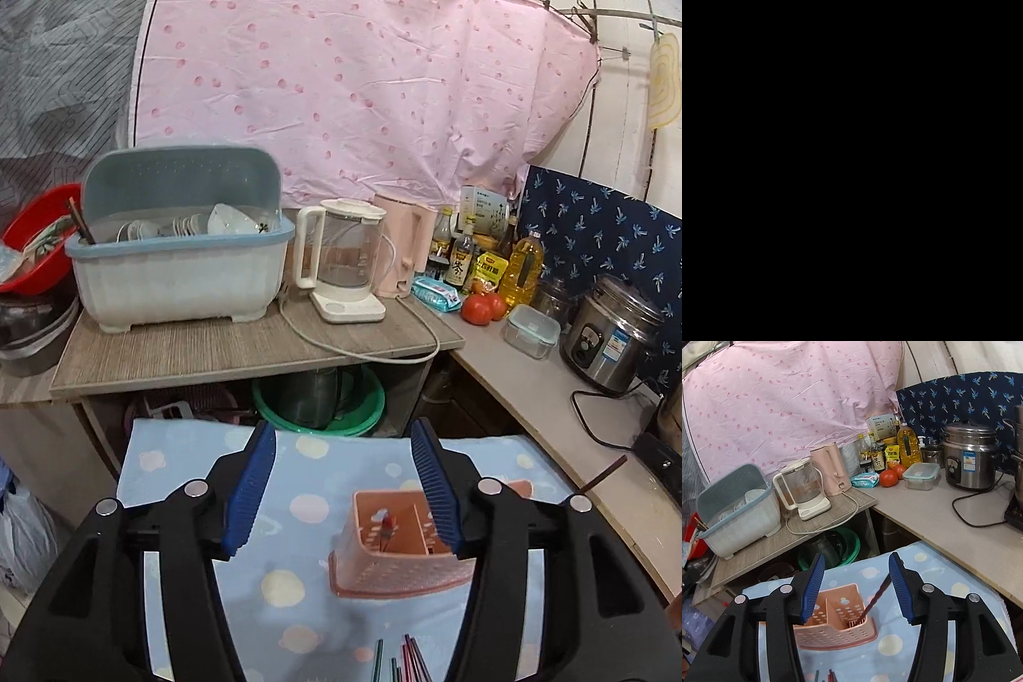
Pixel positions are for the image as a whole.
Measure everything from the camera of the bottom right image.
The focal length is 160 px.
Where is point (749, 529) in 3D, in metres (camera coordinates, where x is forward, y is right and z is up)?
(0.557, -0.413, -0.070)

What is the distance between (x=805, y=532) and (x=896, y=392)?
42.08 inches

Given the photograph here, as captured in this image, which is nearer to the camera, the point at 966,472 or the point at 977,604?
the point at 977,604

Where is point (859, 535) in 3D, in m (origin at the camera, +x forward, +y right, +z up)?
(0.896, 0.038, -0.133)

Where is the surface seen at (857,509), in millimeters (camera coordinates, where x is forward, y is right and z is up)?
(599, 17, 8)

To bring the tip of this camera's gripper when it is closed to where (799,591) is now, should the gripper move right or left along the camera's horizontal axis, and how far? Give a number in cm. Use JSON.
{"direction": "left", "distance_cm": 3.2}

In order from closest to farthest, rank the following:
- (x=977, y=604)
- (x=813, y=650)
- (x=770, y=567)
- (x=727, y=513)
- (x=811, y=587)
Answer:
(x=977, y=604), (x=811, y=587), (x=813, y=650), (x=727, y=513), (x=770, y=567)

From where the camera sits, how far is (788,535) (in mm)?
597

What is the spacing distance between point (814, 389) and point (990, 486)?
3.222ft

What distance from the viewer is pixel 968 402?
50.7 cm

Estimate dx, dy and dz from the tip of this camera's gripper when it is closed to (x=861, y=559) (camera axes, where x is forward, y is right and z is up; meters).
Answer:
(0.707, 0.042, -0.210)

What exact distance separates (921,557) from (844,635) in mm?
297

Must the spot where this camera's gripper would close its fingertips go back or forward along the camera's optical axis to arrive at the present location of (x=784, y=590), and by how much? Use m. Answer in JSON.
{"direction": "back", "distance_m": 0.057}

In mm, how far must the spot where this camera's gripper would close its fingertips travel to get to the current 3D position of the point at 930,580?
311

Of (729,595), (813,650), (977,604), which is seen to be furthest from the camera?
(729,595)

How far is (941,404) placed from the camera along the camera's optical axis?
665 millimetres

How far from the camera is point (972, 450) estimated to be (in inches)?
16.93

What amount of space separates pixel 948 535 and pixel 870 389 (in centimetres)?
94.6

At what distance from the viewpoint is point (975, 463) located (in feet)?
1.476

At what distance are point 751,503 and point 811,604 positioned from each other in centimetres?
56.8

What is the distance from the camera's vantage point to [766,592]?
0.440m

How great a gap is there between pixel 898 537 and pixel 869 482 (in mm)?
325

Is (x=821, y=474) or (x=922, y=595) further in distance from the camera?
(x=821, y=474)

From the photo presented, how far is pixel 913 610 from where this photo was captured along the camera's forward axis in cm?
6.1

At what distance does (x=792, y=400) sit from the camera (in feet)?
2.180

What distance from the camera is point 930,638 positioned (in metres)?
0.042

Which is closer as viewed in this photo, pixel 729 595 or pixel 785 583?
pixel 785 583
